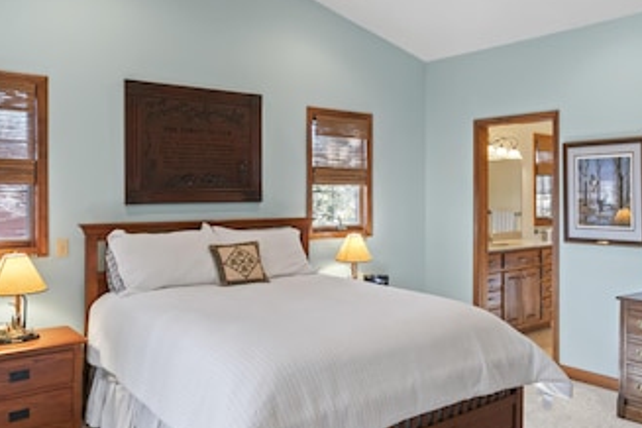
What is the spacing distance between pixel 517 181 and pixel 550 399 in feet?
12.5

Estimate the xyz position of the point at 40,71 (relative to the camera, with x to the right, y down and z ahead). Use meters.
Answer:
(-1.76, -0.92, 4.17)

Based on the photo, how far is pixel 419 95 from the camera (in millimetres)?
5975

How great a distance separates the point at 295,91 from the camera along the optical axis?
5.23m

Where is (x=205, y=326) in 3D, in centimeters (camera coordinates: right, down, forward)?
(-53, 54, 306)

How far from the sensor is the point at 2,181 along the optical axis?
4.09 m

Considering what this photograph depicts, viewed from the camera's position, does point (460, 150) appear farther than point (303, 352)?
Yes

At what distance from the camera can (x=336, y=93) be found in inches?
214

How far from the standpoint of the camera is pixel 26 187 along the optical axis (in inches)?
165

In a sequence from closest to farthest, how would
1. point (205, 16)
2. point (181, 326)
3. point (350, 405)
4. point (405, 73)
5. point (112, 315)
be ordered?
point (350, 405) < point (181, 326) < point (112, 315) < point (205, 16) < point (405, 73)

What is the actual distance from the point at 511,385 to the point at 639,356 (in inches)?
48.3

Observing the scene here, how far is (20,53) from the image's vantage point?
13.5 ft

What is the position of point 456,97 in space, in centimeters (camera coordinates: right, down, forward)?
(131, -112, 563)

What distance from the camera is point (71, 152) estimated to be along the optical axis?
430cm

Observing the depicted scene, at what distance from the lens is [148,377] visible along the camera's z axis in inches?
124

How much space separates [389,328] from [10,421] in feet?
7.23

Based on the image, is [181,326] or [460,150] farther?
[460,150]

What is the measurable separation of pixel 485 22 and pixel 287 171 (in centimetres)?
208

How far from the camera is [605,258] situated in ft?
14.3

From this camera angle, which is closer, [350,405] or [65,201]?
[350,405]

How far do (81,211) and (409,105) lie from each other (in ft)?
10.1

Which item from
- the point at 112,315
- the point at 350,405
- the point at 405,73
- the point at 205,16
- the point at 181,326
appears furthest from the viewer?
the point at 405,73

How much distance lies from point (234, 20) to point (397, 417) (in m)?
3.45
